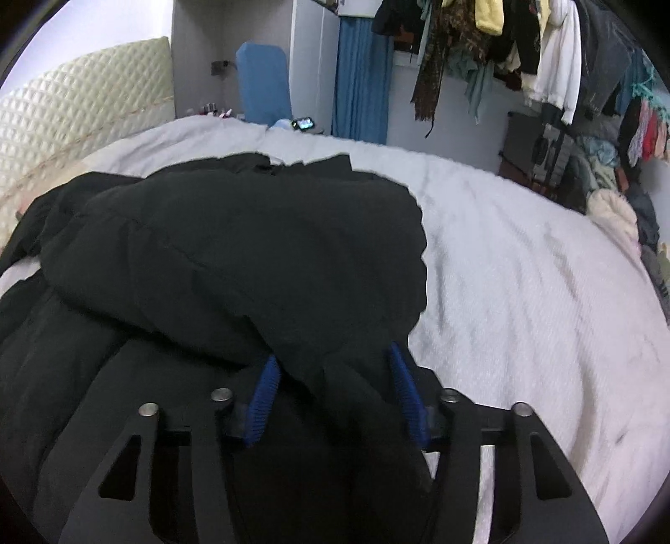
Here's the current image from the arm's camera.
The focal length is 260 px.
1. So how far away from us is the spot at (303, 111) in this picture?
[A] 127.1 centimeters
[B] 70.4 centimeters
A
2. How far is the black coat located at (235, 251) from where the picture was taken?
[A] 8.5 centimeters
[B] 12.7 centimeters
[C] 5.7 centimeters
B
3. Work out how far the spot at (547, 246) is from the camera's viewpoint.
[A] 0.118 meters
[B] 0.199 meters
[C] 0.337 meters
C
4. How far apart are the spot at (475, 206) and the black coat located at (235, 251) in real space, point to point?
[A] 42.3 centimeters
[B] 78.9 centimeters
A
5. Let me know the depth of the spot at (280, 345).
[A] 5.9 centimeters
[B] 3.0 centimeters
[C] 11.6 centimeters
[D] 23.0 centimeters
C
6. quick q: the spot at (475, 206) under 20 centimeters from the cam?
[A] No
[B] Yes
A
